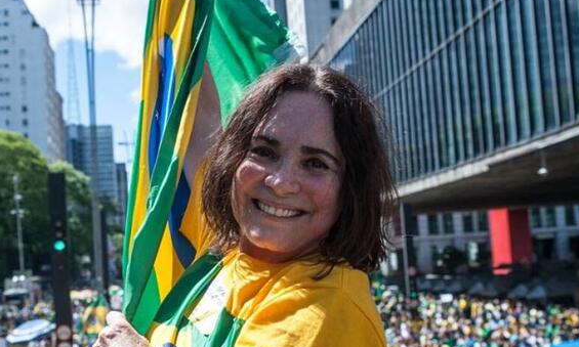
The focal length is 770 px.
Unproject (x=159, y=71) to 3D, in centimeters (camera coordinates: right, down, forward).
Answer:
(-37, -29, 219)

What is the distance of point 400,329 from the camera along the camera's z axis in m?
18.5

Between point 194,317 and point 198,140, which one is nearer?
point 194,317

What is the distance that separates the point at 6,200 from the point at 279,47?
172ft

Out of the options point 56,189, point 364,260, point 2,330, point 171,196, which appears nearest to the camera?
point 364,260

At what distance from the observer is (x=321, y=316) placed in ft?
4.44

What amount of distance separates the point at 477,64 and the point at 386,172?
2558 cm

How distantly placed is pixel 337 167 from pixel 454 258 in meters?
51.2

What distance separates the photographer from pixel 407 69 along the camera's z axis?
33270mm

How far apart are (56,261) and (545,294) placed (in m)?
20.6

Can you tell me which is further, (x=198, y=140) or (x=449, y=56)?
(x=449, y=56)

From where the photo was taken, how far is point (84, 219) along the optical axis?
6453 cm

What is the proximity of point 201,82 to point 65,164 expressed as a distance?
6708 cm

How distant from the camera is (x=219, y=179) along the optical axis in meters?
1.80

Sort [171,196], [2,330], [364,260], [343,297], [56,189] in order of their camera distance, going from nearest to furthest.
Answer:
[343,297], [364,260], [171,196], [56,189], [2,330]

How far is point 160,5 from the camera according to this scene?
225 cm

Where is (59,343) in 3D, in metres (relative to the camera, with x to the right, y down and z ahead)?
(-3.78, 2.81, 12.45)

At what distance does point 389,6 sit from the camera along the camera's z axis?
111ft

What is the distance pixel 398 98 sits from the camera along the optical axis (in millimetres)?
34356

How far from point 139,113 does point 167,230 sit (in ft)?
1.16

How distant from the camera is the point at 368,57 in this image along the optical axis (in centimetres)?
3742

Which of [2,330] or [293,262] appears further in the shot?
[2,330]

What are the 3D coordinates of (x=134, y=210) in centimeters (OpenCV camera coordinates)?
(-42, 10, 209)
